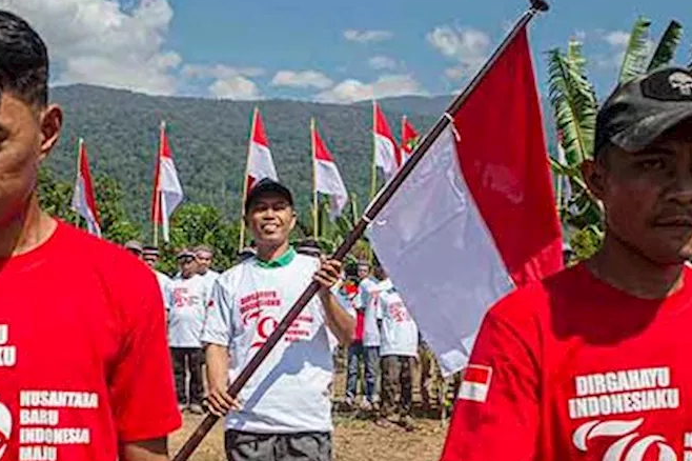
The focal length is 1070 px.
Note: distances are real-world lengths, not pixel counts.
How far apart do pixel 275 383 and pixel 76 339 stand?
2.94 meters

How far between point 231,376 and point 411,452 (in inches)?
239

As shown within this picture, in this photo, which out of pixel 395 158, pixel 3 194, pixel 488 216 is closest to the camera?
pixel 3 194

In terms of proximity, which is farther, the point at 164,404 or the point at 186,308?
the point at 186,308

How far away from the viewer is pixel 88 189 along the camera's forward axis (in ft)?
59.7

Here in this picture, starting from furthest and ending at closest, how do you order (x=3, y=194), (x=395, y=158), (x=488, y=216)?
(x=395, y=158)
(x=488, y=216)
(x=3, y=194)

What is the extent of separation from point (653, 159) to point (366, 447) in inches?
370

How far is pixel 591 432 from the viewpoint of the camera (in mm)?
2138

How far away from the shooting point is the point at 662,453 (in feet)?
7.08

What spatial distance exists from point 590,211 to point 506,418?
14.9 m

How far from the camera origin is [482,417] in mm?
2110

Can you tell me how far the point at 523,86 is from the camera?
4.67 metres

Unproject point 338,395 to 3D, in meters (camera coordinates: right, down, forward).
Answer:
(-0.12, 2.55, 16.47)

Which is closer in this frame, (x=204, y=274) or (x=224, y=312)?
(x=224, y=312)

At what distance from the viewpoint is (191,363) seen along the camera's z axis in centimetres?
1461

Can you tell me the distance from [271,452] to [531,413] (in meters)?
3.11

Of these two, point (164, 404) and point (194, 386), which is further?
point (194, 386)

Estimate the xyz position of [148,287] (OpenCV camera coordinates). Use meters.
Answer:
(-0.44, 0.13, 2.37)

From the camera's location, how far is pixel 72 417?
7.15 feet

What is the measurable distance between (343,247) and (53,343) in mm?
2793

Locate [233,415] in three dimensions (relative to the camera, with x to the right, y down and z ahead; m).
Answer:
(-0.54, 0.90, 5.14)

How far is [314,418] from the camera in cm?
509

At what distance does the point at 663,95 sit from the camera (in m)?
2.19
